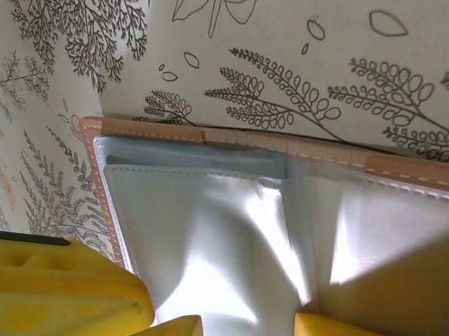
Operator: Is the holder at (x=423, y=174) positioned to the left or right of the gripper in this frame?
Robot: right
Operator: Per the end effector's camera, does it need to go up or down to point at the holder at (x=423, y=174)?
Robot: up
